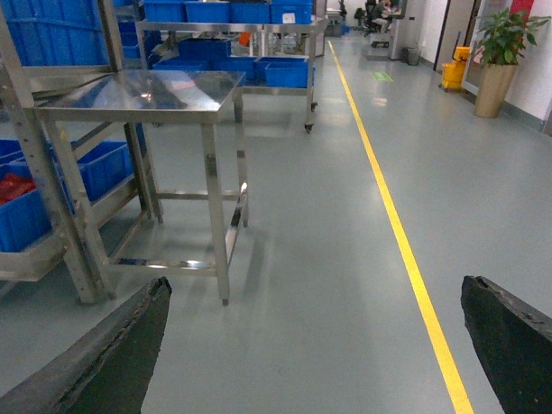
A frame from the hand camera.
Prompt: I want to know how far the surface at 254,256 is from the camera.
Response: About 68.3 in.

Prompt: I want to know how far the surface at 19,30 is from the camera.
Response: About 50.2 in.

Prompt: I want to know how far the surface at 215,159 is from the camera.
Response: About 43.8 in.

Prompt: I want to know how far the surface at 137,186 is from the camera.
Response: About 73.6 in.

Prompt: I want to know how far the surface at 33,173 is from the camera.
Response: About 44.5 in.

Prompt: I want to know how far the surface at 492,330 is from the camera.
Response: About 3.5 in.

